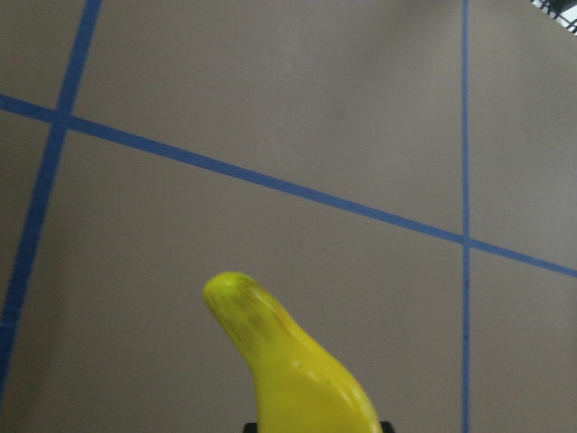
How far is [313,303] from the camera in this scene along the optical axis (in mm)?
355

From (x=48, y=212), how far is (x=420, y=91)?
0.38m

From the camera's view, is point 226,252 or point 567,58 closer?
point 226,252

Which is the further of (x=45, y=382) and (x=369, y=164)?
(x=369, y=164)

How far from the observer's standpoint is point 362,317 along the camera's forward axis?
377 mm

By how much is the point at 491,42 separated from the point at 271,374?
1.889ft

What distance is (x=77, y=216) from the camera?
0.917ft

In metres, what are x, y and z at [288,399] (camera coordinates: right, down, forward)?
(0.000, 0.051, 0.117)

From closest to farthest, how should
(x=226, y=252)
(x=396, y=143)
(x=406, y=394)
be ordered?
(x=226, y=252) → (x=406, y=394) → (x=396, y=143)

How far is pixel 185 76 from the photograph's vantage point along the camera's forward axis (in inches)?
13.10

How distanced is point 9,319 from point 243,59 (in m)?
0.26

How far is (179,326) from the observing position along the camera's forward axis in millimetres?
300

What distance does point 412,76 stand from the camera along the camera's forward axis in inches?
18.18

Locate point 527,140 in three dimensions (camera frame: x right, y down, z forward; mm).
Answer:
(316, -103, 551)

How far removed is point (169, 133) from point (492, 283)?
379 millimetres

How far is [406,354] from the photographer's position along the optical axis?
1.291ft

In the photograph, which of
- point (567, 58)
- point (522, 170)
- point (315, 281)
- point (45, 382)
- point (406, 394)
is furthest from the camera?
point (567, 58)

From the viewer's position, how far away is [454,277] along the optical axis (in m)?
0.44

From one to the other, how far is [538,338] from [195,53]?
0.49 m

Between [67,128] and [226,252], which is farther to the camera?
[226,252]

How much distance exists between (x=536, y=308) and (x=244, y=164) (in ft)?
1.31

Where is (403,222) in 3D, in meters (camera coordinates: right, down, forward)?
(0.115, 0.004, 0.420)

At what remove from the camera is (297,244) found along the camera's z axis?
1.171 ft
